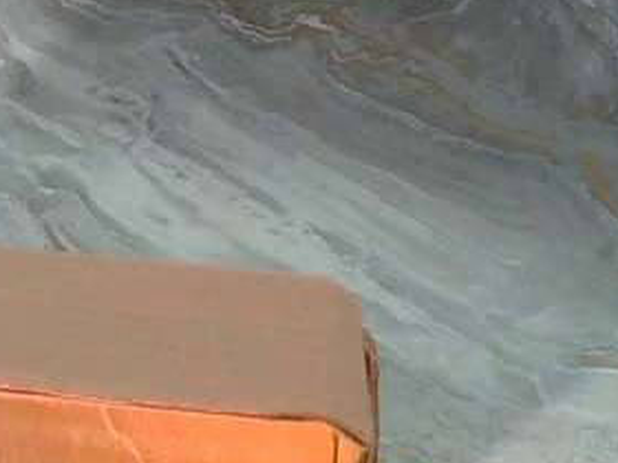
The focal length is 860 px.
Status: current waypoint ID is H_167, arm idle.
How much distance separates the camera from point (201, 281)? (Unit: centimetres) Answer in JSON.
Answer: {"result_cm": 10.6}
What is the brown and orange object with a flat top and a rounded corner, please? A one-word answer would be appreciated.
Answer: Box
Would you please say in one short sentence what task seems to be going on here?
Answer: No clear task can be seen, though the camera may be approaching or inspecting a cardboard box.
What's the depth to the spot at (614, 113)? (Unit: centimetres) Answer in JSON.
Answer: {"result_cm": 21.2}
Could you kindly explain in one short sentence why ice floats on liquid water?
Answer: Ice floats because it is less dense than liquid water.
Point (314, 111) from the spot at (614, 113), distance? (Unit: centimetres) Answer in JSON.
Answer: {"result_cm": 7.5}
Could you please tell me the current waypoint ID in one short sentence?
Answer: The current waypoint ID is H_167.
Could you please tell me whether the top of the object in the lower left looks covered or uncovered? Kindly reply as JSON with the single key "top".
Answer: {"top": "covered"}
